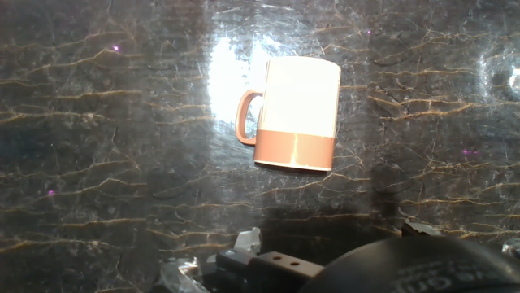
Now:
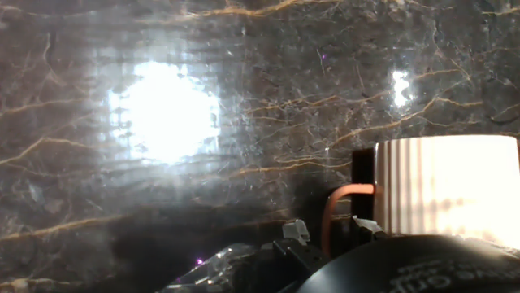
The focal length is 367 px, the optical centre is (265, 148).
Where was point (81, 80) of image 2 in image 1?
[123, 22]
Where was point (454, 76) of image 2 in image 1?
[347, 30]
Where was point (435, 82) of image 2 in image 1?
[331, 34]
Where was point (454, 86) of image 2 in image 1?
[346, 37]
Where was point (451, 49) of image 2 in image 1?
[347, 12]
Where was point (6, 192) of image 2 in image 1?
[87, 73]
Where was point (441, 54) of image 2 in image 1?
[339, 16]
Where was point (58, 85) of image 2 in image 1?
[113, 25]
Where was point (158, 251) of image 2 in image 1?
[151, 112]
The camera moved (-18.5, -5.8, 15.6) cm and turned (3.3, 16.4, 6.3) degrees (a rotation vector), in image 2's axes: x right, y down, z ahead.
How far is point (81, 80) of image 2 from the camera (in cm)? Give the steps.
Same point in image 1: (123, 22)
Lens distortion: small
With the camera's turn undone = (123, 22) rotated by (-3.3, -16.4, -6.3) degrees = (-28, 50)
Disparity in x = -28 − 81 = -109 px
Pixels from centre = -28 − 265 = -293 px
Depth = (focal length × move right − pixels from centre × move ahead) ÷ disparity = (367 × (-18.5) − (-293) × 15.6) ÷ (-109) = (-6789.5 − (-4570.8)) ÷ (-109) = -2218.7 ÷ (-109) = 20.4 cm
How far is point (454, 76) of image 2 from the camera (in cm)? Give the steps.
Same point in image 1: (347, 30)
Lens distortion: small
With the camera's turn undone = (347, 30) rotated by (-3.3, -16.4, -6.3) degrees = (229, 53)
Disparity in x = 229 − 454 = -225 px
Pixels from centre = 229 − 265 = -36 px
Depth = (focal length × move right − pixels from centre × move ahead) ÷ disparity = (367 × (-18.5) − (-36) × 15.6) ÷ (-225) = (-6789.5 − (-561.6)) ÷ (-225) = -6227.9 ÷ (-225) = 27.7 cm
